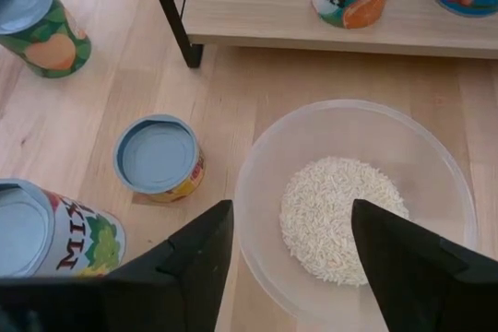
[request] is the green can on the gripper's right side
[reply] no
[request] The green can: still ahead of the fingertips after they advance 31 centimetres in the direction they face?
[reply] no
[request] In the wrist-mounted camera's frame, is an up or a down shift needed to point at the green can? Reply in plain English.
[reply] To point right at the green can, the image-frame shift for the gripper is up.
